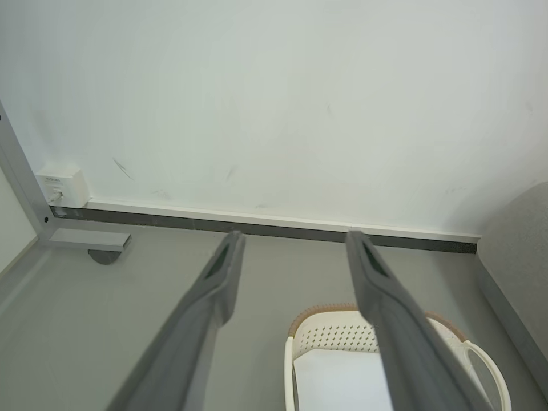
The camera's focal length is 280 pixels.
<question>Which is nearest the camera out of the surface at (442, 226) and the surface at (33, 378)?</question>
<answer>surface at (33, 378)</answer>
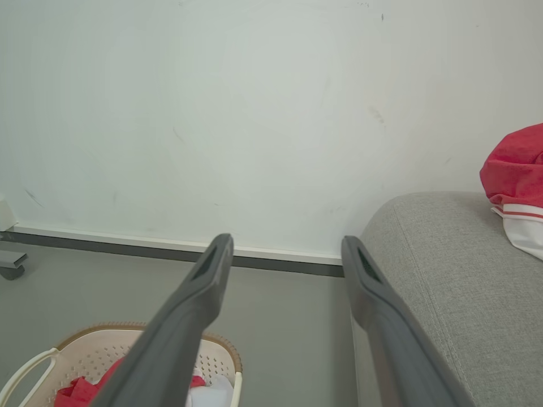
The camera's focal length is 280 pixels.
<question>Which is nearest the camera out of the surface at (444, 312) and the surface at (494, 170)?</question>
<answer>surface at (444, 312)</answer>
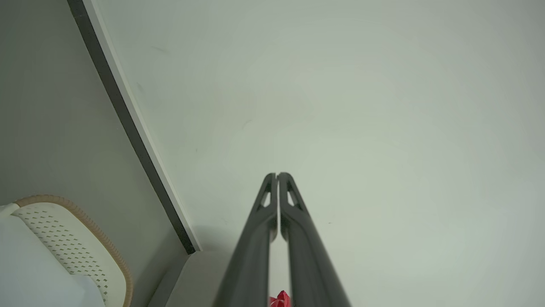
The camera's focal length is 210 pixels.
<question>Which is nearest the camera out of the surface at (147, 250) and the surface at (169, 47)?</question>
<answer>surface at (169, 47)</answer>
